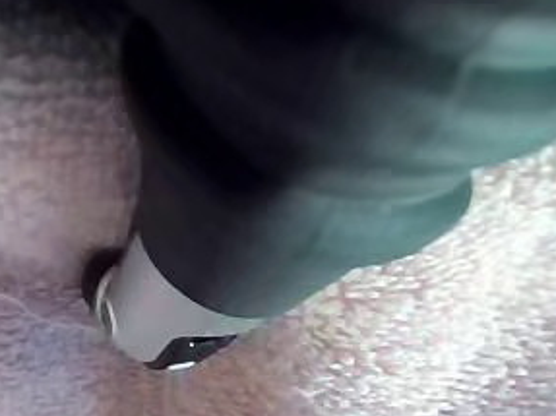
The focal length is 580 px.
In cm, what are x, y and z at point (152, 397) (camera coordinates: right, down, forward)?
(-2.6, 4.0, 12.0)

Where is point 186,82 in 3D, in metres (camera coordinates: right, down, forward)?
(-0.011, -0.015, 0.068)

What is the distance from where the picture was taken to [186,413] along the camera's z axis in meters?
0.12

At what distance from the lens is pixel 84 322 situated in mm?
117

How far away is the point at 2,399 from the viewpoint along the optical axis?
0.368ft

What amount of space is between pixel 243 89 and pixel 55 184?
6.4cm

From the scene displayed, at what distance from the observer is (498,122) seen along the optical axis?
2.77 inches

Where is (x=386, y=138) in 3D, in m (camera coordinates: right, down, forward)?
(0.011, -0.007, 0.067)

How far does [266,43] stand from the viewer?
6.0cm

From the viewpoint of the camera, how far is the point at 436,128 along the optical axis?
67 mm

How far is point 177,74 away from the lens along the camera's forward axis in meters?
0.07

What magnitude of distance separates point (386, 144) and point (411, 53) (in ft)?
0.04

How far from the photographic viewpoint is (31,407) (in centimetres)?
11.4

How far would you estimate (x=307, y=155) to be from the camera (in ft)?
0.22
